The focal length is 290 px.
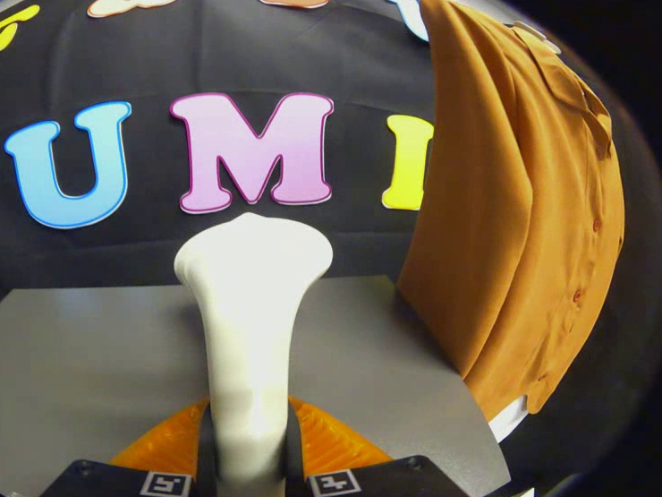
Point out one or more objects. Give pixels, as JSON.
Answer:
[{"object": "white garment steamer", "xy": [250, 303]}, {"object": "orange button-up shirt", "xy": [522, 213]}]

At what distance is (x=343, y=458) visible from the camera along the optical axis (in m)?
0.078

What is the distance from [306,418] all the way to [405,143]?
0.846 m

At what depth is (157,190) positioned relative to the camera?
57.4 centimetres

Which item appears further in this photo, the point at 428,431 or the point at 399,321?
the point at 399,321

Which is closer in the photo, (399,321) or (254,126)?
(399,321)

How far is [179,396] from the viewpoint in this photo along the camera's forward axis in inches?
6.83

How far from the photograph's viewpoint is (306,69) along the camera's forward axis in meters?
0.599

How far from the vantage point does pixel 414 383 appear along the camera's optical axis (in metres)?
0.216

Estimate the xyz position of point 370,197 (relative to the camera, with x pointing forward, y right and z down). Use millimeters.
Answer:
(824, 118, -166)

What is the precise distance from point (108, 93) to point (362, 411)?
2.509ft

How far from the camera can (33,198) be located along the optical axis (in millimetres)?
413

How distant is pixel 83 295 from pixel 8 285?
604mm

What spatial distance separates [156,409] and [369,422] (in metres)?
0.160

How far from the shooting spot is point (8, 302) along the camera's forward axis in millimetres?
200

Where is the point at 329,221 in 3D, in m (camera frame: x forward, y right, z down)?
(0.805, -0.001, -0.084)

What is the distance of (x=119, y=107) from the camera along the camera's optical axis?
44.6 cm

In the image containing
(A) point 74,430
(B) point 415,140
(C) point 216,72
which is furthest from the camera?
(B) point 415,140
